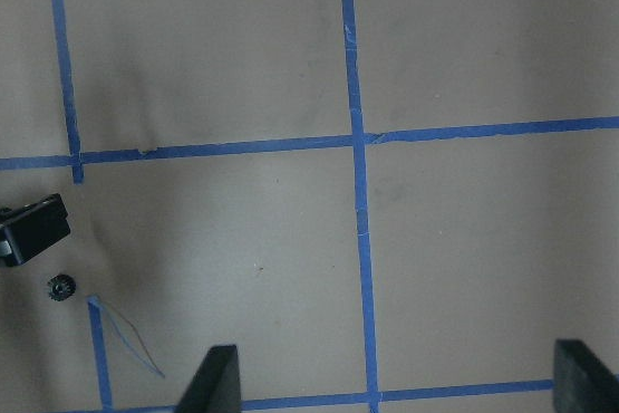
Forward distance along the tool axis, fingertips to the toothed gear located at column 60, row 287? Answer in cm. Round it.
about 29cm
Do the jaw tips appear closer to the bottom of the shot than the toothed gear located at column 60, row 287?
yes
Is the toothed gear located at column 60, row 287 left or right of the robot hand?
left
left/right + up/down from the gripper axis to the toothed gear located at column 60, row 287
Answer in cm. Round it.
27cm left; 8cm down
